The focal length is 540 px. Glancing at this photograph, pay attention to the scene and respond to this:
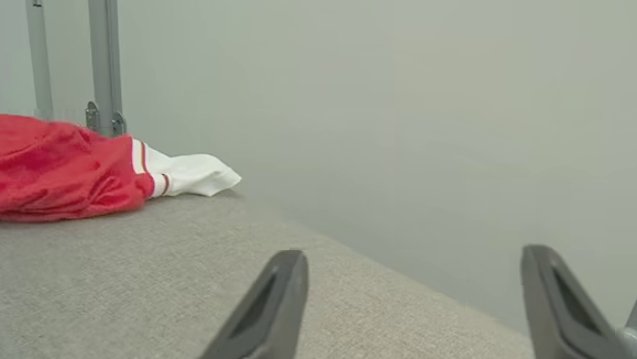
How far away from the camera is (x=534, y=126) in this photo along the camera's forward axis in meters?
0.573

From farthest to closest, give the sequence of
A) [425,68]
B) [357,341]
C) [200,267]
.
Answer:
[425,68] > [200,267] > [357,341]

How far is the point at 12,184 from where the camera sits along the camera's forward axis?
44.2 centimetres

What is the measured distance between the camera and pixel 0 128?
469mm

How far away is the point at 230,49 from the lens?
2.684ft

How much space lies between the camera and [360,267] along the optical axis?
0.420 meters

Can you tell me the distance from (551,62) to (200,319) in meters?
0.432

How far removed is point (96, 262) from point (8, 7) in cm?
69.6

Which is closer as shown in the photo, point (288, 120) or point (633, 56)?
point (633, 56)

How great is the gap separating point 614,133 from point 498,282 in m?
0.225

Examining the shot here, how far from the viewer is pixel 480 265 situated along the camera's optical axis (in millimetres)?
651

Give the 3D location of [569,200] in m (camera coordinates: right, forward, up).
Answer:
(0.277, 0.569, -0.024)

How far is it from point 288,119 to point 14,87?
47.4 cm

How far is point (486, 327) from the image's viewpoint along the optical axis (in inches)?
13.98

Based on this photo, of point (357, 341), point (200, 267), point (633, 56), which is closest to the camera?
point (357, 341)

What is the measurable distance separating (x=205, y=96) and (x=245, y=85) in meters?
0.092

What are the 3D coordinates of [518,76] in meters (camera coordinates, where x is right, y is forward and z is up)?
(0.216, 0.571, 0.111)

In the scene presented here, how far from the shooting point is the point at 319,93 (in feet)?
2.422

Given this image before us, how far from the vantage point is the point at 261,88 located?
0.799 m

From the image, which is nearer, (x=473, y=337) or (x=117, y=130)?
(x=473, y=337)

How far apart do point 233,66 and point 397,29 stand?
0.279 metres

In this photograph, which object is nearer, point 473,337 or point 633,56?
point 473,337

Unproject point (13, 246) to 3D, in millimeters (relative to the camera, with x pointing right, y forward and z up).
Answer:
(-216, 409, -49)
